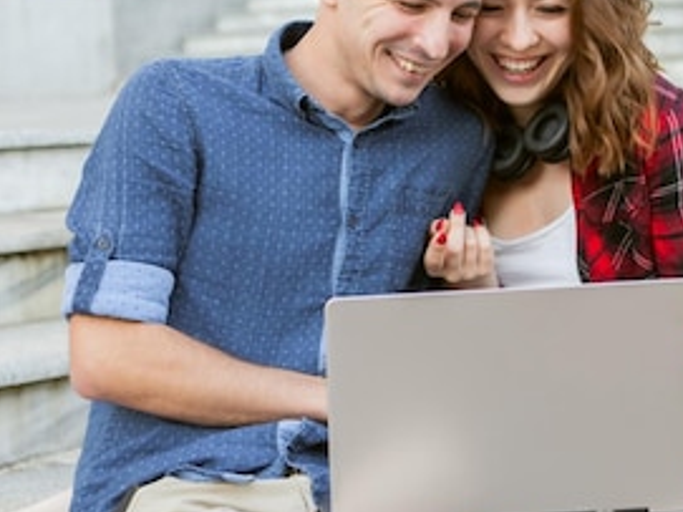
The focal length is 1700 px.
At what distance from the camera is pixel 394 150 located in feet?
7.48

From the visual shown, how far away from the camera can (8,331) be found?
133 inches

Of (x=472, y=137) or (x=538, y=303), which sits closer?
(x=538, y=303)

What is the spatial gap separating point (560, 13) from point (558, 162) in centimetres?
23

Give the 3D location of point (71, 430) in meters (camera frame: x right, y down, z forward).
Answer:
(-0.51, 0.33, 3.22)

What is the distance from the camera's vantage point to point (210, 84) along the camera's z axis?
2198mm

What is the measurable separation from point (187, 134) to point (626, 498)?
70 cm

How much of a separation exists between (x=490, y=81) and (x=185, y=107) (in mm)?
448

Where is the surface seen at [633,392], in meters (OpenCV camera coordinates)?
(0.34, 0.16, 1.98)

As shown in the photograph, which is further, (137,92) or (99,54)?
(99,54)

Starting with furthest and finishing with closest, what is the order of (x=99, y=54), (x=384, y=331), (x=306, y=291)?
(x=99, y=54)
(x=306, y=291)
(x=384, y=331)

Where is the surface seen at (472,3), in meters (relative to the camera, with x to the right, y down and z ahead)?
(0.17, -0.32, 2.15)

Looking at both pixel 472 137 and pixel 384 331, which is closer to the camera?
pixel 384 331

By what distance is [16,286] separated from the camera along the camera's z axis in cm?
348

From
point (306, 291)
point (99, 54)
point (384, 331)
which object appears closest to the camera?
point (384, 331)

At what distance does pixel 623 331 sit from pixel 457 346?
7.9 inches

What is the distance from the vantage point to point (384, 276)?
2281mm

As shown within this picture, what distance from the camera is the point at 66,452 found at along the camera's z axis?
3.21 m

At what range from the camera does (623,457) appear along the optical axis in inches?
79.7

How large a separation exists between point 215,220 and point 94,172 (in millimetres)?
165

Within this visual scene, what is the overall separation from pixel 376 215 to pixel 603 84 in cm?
35

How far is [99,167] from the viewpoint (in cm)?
214

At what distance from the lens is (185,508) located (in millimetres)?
2099
